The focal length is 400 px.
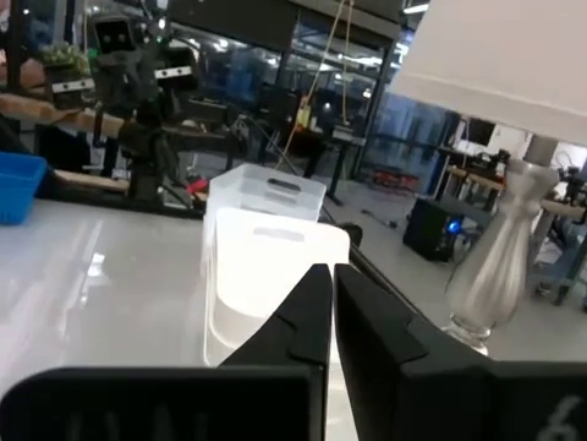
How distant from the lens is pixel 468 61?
242mm

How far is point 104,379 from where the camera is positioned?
0.04 m

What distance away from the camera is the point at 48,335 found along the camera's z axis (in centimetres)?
34.9

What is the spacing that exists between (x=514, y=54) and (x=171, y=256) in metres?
0.47

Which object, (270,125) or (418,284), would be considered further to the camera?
(270,125)

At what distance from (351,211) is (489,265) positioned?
3991 mm

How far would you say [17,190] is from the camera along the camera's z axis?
0.50m

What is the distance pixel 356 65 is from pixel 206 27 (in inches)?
65.58

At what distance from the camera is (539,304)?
3058mm

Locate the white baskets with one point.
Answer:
[268, 275]

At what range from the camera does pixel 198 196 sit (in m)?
0.77

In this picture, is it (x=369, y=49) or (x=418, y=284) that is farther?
(x=369, y=49)

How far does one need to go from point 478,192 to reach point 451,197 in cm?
27.5

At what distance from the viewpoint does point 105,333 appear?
371mm

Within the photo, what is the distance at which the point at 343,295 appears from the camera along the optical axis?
0.09 meters

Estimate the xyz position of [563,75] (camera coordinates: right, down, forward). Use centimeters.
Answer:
(14.3, -7.7, 20.6)

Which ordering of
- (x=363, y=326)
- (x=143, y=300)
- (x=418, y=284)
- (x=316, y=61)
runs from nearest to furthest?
1. (x=363, y=326)
2. (x=143, y=300)
3. (x=418, y=284)
4. (x=316, y=61)

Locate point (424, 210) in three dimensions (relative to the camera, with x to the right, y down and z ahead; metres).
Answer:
(1.178, -0.093, 3.542)
